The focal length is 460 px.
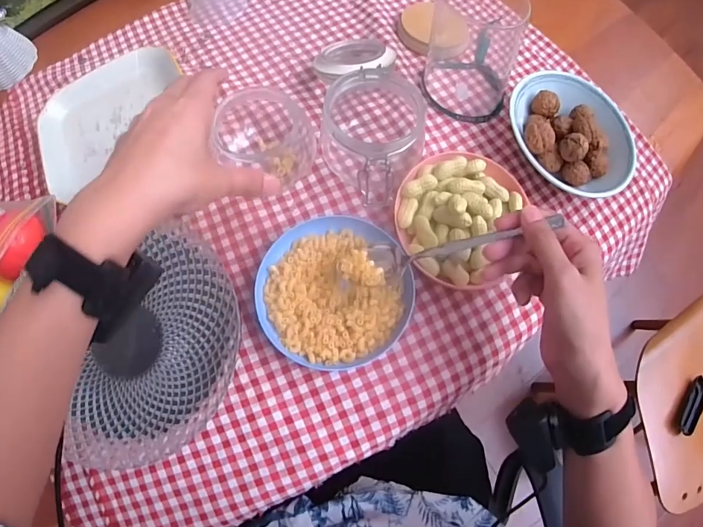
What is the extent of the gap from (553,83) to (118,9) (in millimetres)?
696

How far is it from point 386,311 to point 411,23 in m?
0.393

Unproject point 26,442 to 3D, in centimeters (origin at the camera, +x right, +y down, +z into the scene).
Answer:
(-18.6, 11.5, 20.9)

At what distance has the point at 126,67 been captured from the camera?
0.514 meters

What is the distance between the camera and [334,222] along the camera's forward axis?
1.466 feet

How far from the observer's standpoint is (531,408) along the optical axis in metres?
0.333

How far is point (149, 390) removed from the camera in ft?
1.250

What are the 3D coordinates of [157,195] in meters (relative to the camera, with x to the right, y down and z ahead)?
(-0.113, -0.040, 0.250)

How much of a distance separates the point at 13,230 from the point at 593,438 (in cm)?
54.5

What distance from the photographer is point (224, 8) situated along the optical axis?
1.912ft

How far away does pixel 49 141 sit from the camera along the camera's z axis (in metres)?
0.462

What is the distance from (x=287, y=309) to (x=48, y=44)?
26.10 inches

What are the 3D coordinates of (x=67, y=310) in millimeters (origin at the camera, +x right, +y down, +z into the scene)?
(-153, 29, 215)

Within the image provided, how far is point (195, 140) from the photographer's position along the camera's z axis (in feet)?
0.901

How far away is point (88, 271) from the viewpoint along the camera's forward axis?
21.9cm

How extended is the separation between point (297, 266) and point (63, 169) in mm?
311

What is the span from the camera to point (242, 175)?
0.318m
